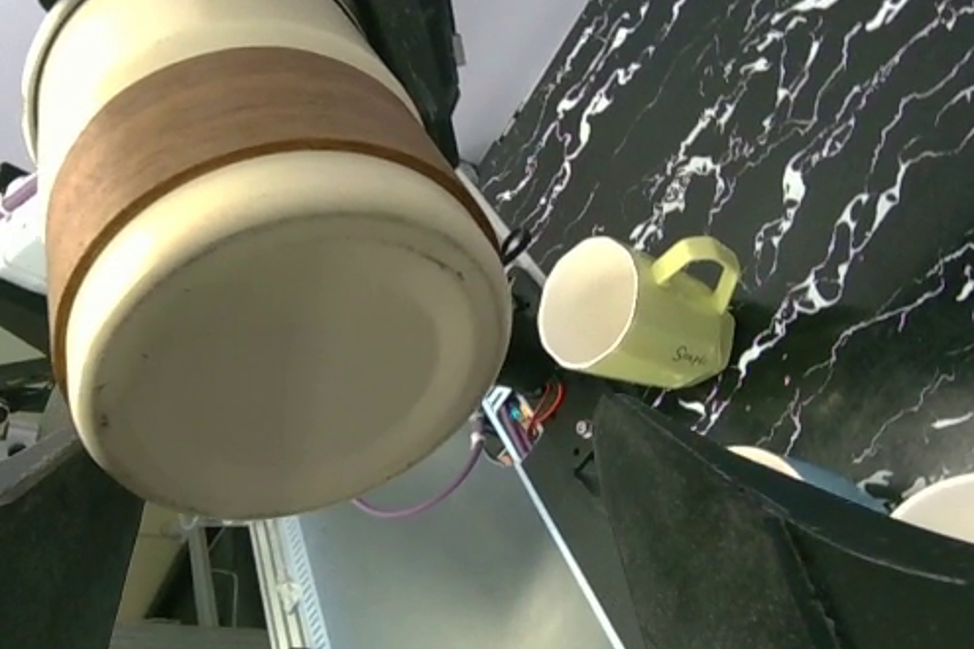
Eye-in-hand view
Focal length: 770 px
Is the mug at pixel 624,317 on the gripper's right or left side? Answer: right
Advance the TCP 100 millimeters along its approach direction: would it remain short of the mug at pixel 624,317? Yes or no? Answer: Yes.
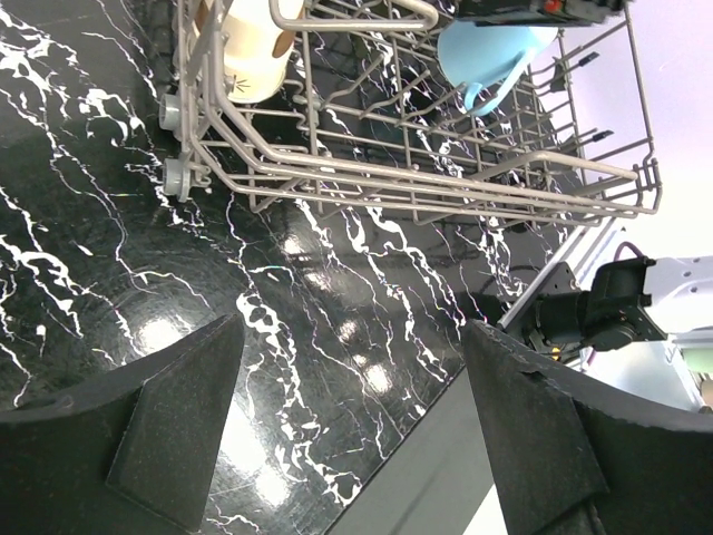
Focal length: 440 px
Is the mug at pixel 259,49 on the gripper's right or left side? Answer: left
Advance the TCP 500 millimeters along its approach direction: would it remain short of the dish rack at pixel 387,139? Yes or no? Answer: No.
